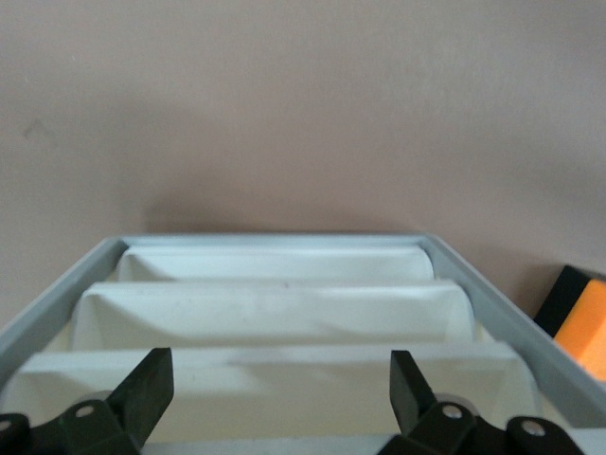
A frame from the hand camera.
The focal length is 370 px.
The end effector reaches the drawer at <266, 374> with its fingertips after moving 0.9cm to the left, 0.8cm down and 1.3cm forward.
